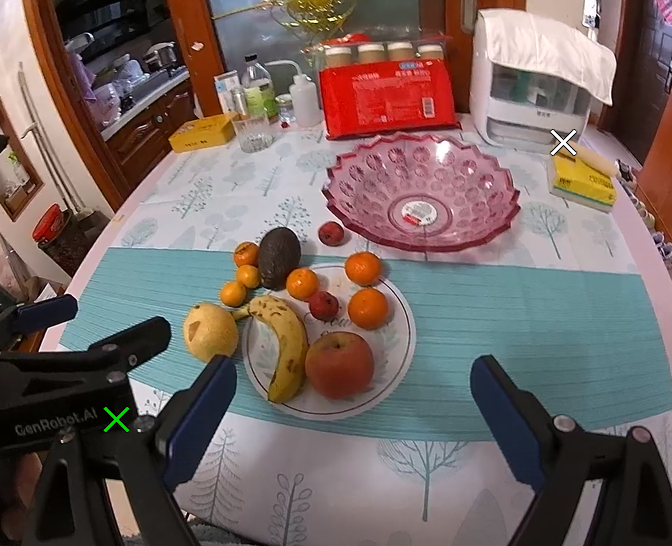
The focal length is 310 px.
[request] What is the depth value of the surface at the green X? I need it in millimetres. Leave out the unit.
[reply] 84
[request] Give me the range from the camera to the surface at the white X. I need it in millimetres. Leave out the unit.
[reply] 410
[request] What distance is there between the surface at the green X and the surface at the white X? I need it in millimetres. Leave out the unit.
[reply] 651
